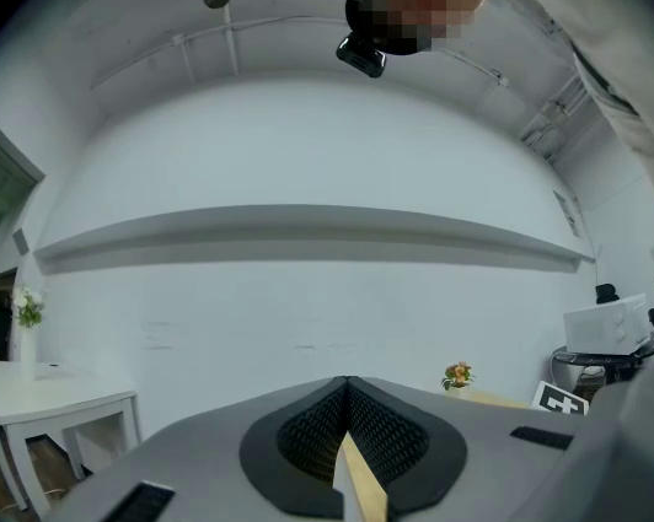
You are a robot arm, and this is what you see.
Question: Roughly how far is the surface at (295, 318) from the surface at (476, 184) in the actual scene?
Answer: The surface at (295, 318) and the surface at (476, 184) sit about 111.4 centimetres from each other.

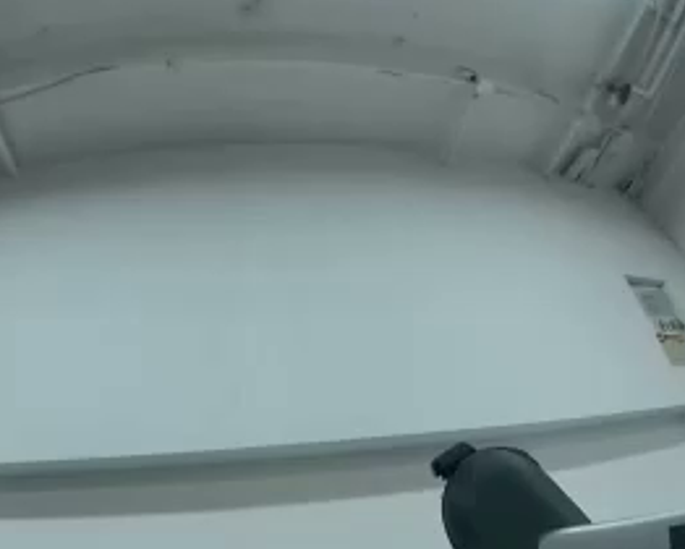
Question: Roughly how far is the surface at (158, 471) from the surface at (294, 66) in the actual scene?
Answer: The surface at (158, 471) and the surface at (294, 66) sit about 189.2 centimetres from each other.

